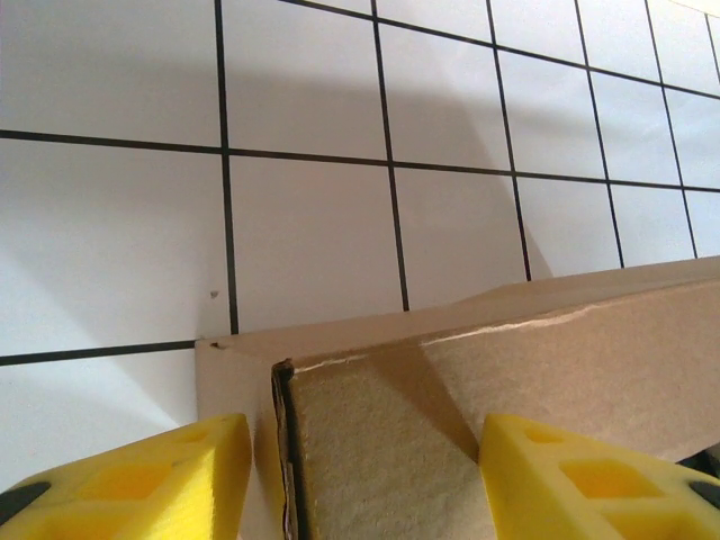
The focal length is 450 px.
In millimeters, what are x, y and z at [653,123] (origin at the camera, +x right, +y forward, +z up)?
(266, 397, 134)

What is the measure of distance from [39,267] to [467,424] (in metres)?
0.196

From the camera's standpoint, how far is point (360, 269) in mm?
257

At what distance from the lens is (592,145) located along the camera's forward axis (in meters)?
0.358

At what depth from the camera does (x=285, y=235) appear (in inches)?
9.55

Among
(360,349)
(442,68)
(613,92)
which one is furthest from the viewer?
(613,92)

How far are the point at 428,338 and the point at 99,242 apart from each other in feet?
0.588

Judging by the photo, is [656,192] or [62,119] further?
[656,192]

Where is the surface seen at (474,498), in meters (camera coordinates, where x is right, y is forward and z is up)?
(0.023, 0.089, -0.046)

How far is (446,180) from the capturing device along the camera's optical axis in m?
0.292

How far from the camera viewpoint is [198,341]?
21.2 centimetres

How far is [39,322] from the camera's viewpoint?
7.54 inches

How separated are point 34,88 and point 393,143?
0.619 feet

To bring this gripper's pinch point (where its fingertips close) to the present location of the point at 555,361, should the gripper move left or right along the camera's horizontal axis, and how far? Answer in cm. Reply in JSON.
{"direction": "right", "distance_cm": 4.5}

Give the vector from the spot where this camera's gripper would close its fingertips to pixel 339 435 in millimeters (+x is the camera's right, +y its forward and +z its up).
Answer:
(-5, -16, 5)

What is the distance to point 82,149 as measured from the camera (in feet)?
0.686

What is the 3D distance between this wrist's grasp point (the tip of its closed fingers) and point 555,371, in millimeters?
47

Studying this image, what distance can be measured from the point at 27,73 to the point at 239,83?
0.097 m

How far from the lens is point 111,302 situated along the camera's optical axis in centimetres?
20.4

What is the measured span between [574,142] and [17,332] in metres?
0.378

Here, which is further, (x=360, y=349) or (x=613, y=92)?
(x=613, y=92)

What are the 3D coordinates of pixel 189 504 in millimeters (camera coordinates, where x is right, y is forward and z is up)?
(-24, 64, -34)

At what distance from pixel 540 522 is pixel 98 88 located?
0.251 metres

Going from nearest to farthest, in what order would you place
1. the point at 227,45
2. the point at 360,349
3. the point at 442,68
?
the point at 360,349 < the point at 227,45 < the point at 442,68

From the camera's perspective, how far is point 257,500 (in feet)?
0.311

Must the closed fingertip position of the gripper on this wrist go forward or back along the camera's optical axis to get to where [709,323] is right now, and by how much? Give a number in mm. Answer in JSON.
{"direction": "forward", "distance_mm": 43}
